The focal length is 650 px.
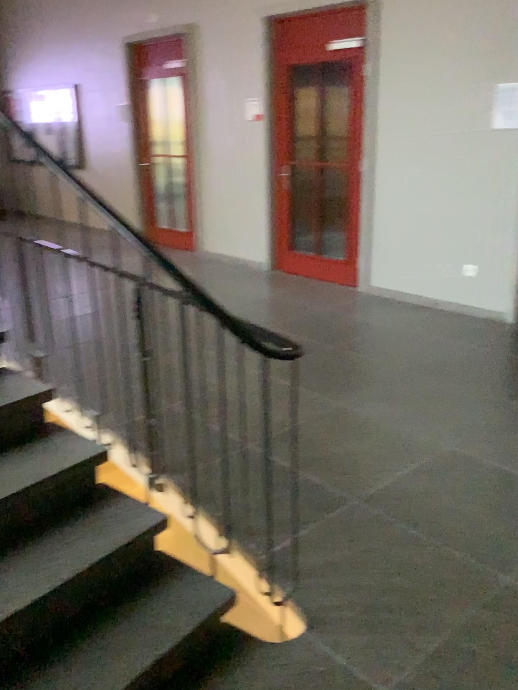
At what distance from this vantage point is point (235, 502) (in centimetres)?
270

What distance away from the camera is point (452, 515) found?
8.59ft

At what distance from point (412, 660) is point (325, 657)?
0.25 meters

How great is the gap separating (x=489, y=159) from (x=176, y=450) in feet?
11.0

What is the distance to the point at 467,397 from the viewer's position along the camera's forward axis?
3690mm

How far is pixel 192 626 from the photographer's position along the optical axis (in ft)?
6.31

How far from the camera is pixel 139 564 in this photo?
2.13m

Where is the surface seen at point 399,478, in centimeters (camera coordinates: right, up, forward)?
(62, -59, 290)

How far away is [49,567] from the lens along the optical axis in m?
1.93

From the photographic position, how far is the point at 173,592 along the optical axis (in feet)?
6.65

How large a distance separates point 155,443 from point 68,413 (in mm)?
844

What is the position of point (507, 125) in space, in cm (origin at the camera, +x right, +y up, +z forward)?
(182, 160, 472)

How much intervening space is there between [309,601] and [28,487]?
982 millimetres

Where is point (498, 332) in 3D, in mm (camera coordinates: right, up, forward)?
(1733, 89, 4714)

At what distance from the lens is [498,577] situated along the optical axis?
2271 millimetres

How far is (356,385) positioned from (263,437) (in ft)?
4.63

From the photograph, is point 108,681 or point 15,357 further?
point 15,357

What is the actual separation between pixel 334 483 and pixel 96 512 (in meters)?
1.09

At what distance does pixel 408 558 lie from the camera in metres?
2.38
